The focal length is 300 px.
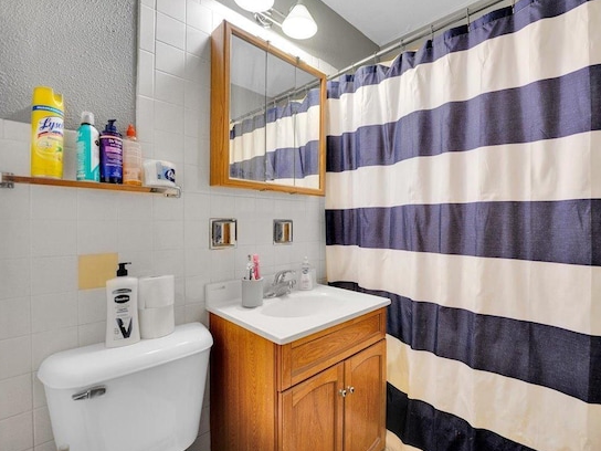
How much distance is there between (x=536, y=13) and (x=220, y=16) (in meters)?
1.18

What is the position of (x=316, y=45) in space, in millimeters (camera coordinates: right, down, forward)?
(90, -992, 1615)

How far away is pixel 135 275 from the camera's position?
1.03 meters

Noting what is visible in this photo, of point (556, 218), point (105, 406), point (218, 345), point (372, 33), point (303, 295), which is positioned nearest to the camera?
point (105, 406)

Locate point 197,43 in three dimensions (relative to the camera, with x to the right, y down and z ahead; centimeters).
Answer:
(-41, -72, 117)

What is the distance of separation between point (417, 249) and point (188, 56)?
1.22 m

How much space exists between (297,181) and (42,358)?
1.12m

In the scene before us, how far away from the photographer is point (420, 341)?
1296 mm

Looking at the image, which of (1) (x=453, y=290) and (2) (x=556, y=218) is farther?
(1) (x=453, y=290)

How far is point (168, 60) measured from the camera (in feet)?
3.60

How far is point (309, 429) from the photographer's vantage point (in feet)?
3.32

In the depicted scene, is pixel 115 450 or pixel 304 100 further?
pixel 304 100

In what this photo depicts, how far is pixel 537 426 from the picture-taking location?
3.28ft

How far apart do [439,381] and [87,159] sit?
1.51 meters

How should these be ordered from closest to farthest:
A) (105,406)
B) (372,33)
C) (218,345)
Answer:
(105,406), (218,345), (372,33)

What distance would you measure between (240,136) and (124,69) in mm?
439

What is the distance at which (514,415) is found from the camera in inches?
41.1

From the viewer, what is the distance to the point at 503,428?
42.0 inches

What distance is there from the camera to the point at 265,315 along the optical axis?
1.12 metres

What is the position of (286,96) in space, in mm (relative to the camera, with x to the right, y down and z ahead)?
(-65, -622, 1418)

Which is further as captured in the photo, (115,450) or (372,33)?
(372,33)

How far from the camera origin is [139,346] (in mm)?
908

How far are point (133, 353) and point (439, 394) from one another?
3.84 ft
